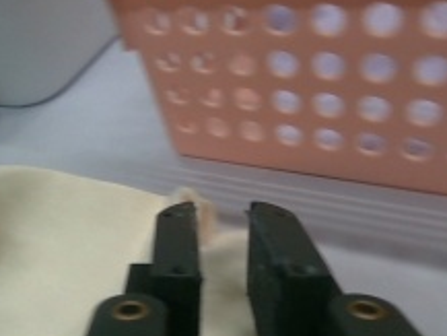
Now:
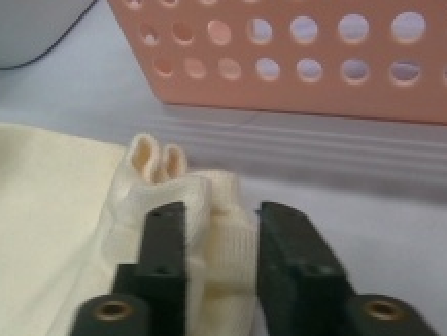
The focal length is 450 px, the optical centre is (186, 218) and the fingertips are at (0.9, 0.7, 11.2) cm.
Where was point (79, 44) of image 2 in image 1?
[92, 89]
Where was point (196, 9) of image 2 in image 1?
[226, 76]
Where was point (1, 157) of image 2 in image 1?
[17, 200]
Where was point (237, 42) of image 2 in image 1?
[261, 108]
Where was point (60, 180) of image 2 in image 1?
[83, 226]
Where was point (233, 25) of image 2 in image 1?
[259, 94]
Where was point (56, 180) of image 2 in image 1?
[78, 225]
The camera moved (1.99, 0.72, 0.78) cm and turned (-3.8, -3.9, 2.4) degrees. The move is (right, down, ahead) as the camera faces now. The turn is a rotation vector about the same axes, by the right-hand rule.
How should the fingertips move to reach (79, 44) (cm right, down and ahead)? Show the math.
Match in image 1: (92, 89)
Lens distortion: small
With the camera's turn undone = (92, 89) rotated by (3.8, 3.9, -2.4) degrees = (116, 61)
Disparity in x = 116 - 79 = 37 px
Pixels from centre = 116 - 186 = -70 px
Depth = (focal length * move right - pixels from centre * move ahead) / disparity = (450 * 1.99 - (-70) * 0.78) / 37 = (895.5 - (-54.6)) / 37 = 950.1 / 37 = 25.7 cm
Right of the camera = (x - centre x) * depth / focal length = (79 - 186) * 25.7 / 450 = -6.1 cm
Down from the camera = (y - centre y) * depth / focal length = (44 - 218) * 25.7 / 450 = -9.9 cm
Offset = (right, down, depth) - fingertips = (-6.1, -9.9, 25.7) - (0.9, 0.7, 11.2) = (-7.0, -10.6, 14.5) cm
Between the fingers? no
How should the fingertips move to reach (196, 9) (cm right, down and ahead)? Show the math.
Match in image 1: (226, 76)
Lens distortion: small
With the camera's turn undone = (226, 76) rotated by (3.8, 3.9, -2.4) degrees = (252, 39)
Disparity in x = 252 - 196 = 56 px
Pixels from centre = 252 - 186 = 66 px
Depth = (focal length * move right - pixels from centre * move ahead) / disparity = (450 * 1.99 - 66 * 0.78) / 56 = (895.5 - 51.48) / 56 = 844.02 / 56 = 15.1 cm
Right of the camera = (x - centre x) * depth / focal length = (196 - 186) * 15.1 / 450 = 0.3 cm
Down from the camera = (y - centre y) * depth / focal length = (9 - 218) * 15.1 / 450 = -7.0 cm
Offset = (right, down, depth) - fingertips = (0.3, -7.0, 15.1) - (0.9, 0.7, 11.2) = (-0.6, -7.7, 3.9) cm
Between the fingers? no
